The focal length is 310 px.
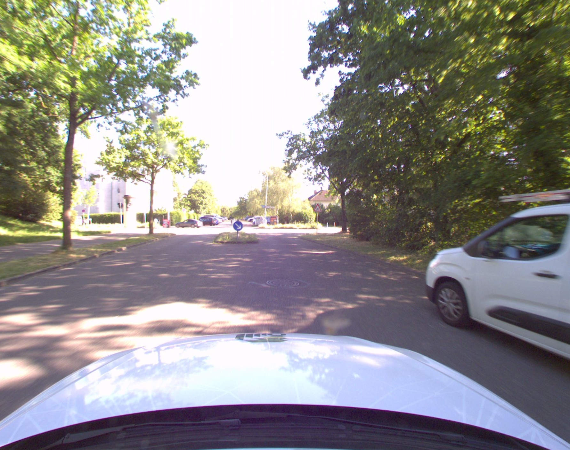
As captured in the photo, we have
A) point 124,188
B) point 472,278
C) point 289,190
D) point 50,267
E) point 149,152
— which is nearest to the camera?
point 472,278

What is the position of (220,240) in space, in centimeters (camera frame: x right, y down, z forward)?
(-387, 89, 1797)

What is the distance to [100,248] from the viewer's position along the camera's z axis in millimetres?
14151

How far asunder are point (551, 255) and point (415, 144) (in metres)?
10.1

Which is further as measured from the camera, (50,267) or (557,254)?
(50,267)

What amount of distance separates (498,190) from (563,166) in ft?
6.02

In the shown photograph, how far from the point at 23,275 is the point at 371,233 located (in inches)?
557

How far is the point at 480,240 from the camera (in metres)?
4.08

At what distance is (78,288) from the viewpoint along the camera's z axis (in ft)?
21.7

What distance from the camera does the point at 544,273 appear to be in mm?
3471

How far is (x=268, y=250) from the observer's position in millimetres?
14097

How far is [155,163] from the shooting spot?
22342 mm

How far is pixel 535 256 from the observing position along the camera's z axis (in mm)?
3632

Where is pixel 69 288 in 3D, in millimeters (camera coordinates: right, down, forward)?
(-4966, 1438, 6722)

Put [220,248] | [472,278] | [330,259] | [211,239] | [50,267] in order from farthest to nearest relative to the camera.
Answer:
[211,239]
[220,248]
[330,259]
[50,267]
[472,278]

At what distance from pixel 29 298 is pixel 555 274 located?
8201 mm

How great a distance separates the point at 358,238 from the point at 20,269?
51.8ft

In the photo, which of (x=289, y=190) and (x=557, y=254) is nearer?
(x=557, y=254)

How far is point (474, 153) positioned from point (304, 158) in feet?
56.4

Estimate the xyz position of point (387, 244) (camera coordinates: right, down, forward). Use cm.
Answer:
(456, 85, 1457)

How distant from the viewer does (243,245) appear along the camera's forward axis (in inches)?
659

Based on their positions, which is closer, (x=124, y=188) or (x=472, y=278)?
(x=472, y=278)

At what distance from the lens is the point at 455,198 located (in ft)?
30.2
